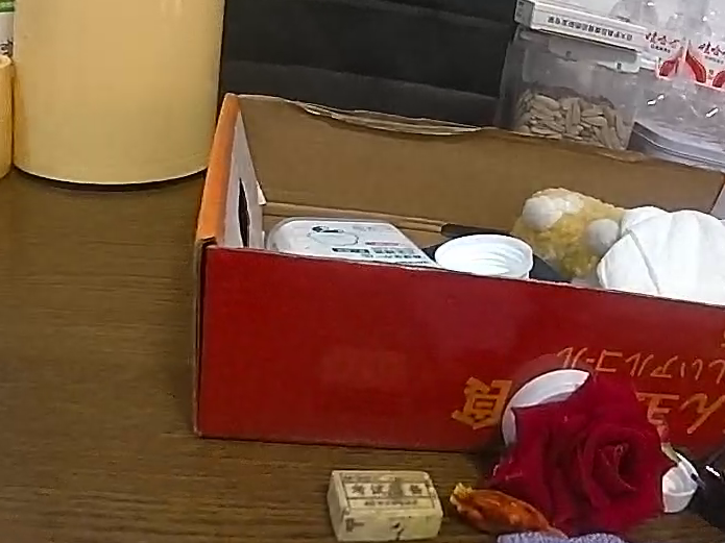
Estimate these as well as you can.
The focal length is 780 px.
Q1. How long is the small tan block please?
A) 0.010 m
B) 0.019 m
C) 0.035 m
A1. C) 0.035 m

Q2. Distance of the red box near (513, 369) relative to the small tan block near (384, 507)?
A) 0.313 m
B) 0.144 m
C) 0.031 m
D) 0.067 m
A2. D) 0.067 m

